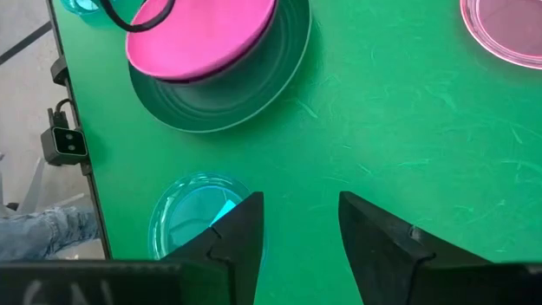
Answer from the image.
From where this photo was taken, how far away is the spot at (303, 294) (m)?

Roughly 0.293m.

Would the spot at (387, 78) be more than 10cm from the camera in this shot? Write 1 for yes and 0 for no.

1

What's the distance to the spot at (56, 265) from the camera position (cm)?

Roughly 3.6cm.

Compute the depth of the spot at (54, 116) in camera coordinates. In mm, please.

Roughly 409mm.

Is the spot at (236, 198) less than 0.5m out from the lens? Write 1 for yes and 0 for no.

1

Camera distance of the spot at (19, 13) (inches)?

Roughly 74.7in.

